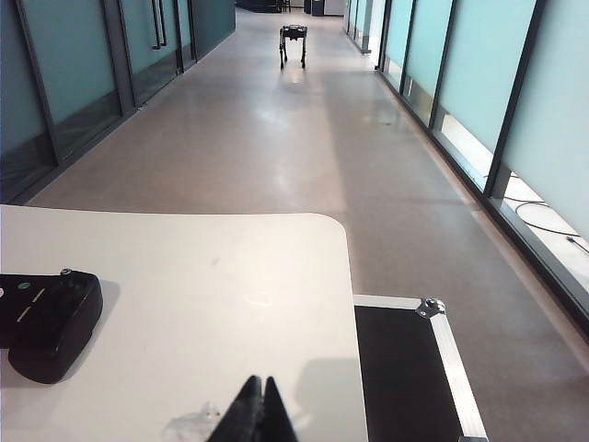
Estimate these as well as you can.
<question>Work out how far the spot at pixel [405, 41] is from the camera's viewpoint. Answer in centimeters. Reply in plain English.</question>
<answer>About 413 centimetres from the camera.</answer>
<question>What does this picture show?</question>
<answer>A dark four-legged robot stands far down a long indoor corridor, seen from over a white tabletop.</answer>
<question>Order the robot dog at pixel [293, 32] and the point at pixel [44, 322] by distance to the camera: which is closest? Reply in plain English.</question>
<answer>The point at pixel [44, 322] is in front.</answer>
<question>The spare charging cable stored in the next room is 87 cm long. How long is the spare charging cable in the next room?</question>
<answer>The spare charging cable is 87 cm long.</answer>
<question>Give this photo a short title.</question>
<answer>Legged robot in a hallway</answer>
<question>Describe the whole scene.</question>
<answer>A long corridor with a smooth floor runs between frosted glass panels in dark frames, and a dark legged robot stands near the far end. In the foreground is a white tabletop with a black device on the left and the dark tips of a gripper at the bottom edge. Beside the tabletop is a black panel with a silver metal edge.</answer>
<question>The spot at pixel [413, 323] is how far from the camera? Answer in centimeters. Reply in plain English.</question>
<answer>64 centimetres.</answer>
